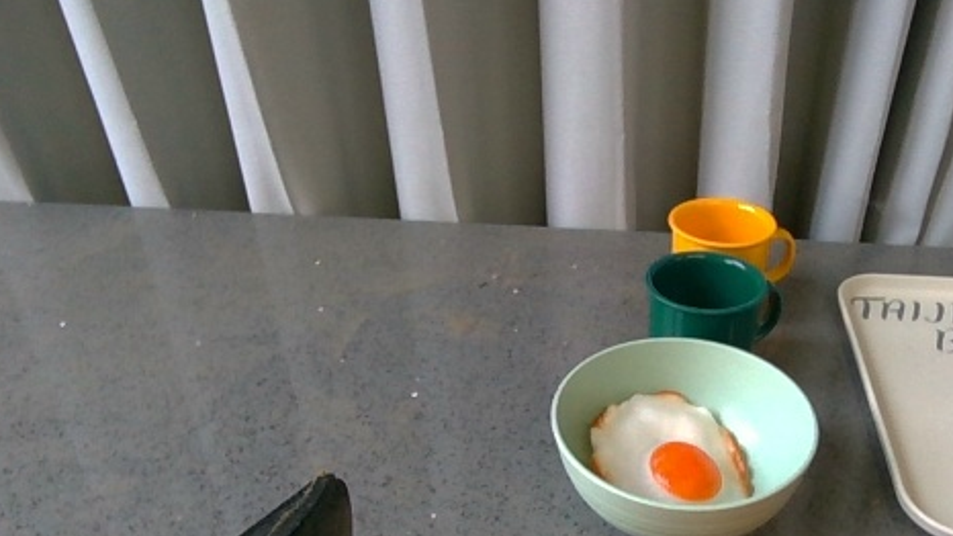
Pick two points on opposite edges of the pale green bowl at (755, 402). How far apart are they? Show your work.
Physical size ≈ 12.2 cm
Edges: (557, 442), (817, 442)
Size in pixels = 817 - 557 = 260 px
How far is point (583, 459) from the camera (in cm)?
40.4
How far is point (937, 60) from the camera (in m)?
0.594
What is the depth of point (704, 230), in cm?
61.4
